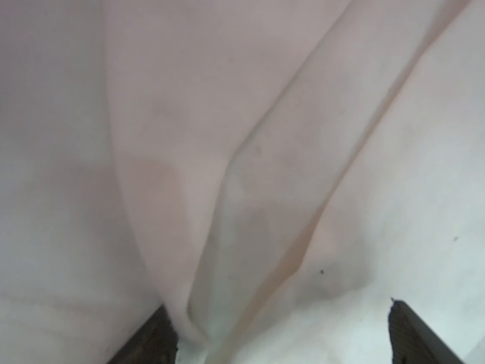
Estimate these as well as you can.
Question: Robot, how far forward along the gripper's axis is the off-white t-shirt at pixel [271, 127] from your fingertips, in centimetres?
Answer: about 2 centimetres

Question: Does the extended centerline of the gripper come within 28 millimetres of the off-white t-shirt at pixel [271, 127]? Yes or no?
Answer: no

